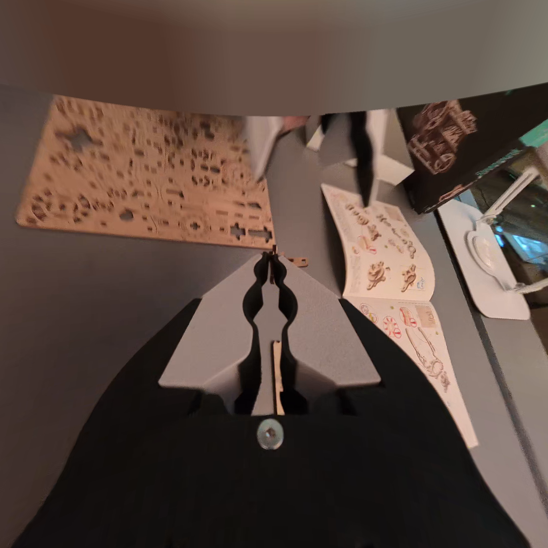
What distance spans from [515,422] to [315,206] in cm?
35.5

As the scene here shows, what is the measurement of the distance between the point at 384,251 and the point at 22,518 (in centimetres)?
32.3

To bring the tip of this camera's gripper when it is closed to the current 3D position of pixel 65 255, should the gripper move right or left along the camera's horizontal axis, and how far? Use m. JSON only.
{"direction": "left", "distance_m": 0.134}

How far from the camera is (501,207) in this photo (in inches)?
15.59

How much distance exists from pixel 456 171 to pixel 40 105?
444 mm

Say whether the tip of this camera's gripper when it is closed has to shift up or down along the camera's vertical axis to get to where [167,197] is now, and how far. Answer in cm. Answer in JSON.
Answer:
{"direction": "up", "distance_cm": 5.1}

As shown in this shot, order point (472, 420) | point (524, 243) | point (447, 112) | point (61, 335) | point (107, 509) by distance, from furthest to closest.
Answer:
point (524, 243) → point (447, 112) → point (472, 420) → point (61, 335) → point (107, 509)

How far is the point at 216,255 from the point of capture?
0.194 metres

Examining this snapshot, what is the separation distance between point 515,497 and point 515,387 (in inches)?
4.96

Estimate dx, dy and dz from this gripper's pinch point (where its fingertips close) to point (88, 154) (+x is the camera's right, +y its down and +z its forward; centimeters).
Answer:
(-14.3, -8.0, 2.6)

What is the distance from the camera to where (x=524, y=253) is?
2.278 meters

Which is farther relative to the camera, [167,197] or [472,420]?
[472,420]

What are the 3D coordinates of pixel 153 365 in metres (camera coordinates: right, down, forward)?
(-0.036, 0.027, 0.069)

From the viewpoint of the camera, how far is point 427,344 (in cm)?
25.9

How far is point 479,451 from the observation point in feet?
0.778

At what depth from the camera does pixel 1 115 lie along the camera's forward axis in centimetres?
16.5

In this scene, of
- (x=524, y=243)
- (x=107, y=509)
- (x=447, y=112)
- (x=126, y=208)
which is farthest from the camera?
(x=524, y=243)

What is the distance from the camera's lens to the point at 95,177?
0.574ft

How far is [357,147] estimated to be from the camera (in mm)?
160

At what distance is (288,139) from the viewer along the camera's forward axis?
0.976 ft

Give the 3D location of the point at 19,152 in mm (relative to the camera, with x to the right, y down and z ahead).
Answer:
(-178, -85, 161)

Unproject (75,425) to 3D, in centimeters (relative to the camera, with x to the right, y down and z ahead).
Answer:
(-10.6, 8.1, 12.3)

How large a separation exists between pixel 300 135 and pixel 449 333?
32.1cm

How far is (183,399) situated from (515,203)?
431.2 centimetres

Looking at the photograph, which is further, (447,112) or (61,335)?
(447,112)

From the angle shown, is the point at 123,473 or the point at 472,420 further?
the point at 472,420

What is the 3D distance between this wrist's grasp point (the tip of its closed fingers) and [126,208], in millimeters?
119
